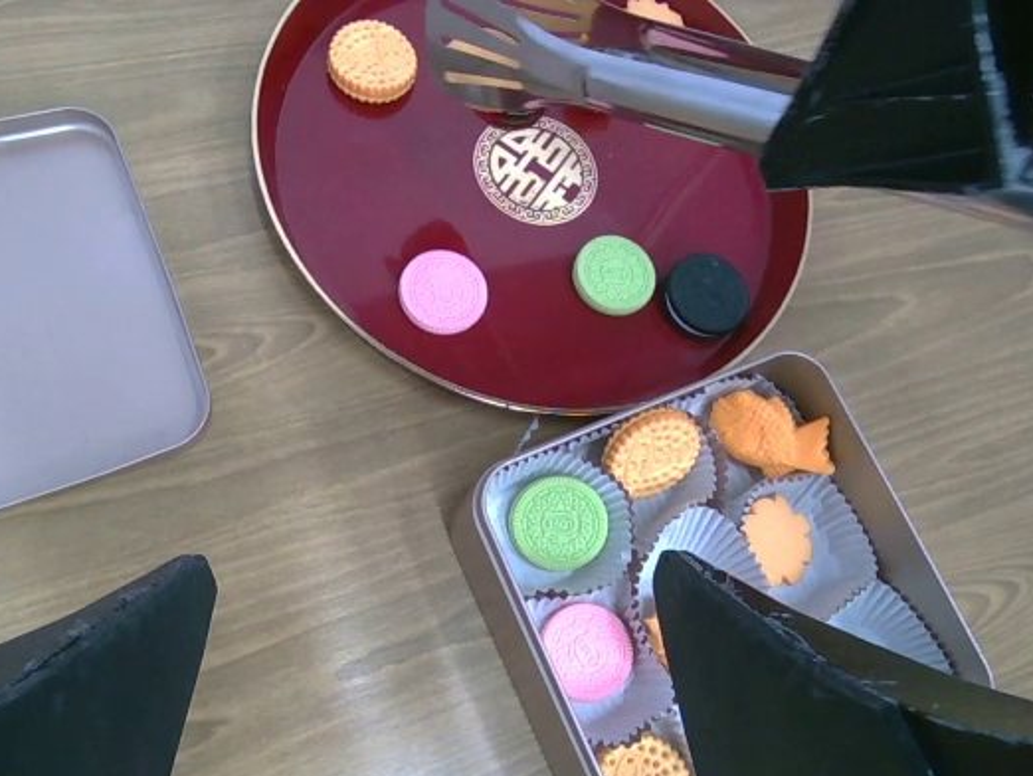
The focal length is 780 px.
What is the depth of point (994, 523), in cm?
41.8
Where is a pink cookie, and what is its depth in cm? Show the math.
Location: (444, 291)
Opposite edges: (398, 292), (487, 292)
Size in the image = 487 − 398 = 89 px
Actual size ≈ 4.5 cm
Depth = focal length × actual size ÷ size in the image = 780 × 4.5 ÷ 89 = 39.4 cm
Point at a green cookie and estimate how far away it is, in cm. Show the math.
Location: (614, 274)
Opposite edges: (572, 276), (656, 276)
Size in the image = 656 − 572 = 84 px
Actual size ≈ 4.5 cm
Depth = focal length × actual size ÷ size in the image = 780 × 4.5 ÷ 84 = 41.8 cm
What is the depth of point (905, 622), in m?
0.360
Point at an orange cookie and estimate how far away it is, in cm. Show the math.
Location: (371, 60)
Opposite edges: (327, 62), (416, 62)
Size in the image = 416 − 327 = 89 px
Actual size ≈ 4.7 cm
Depth = focal length × actual size ÷ size in the image = 780 × 4.7 ÷ 89 = 41.2 cm
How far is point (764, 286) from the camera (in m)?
0.419
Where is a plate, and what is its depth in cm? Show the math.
Location: (375, 208)
Opposite edges: (257, 111), (751, 343)
Size in the image = √((751 − 257)² + (343 − 111)²) = 546 px
Actual size ≈ 27.7 cm
Depth = focal length × actual size ÷ size in the image = 780 × 27.7 ÷ 546 = 39.6 cm
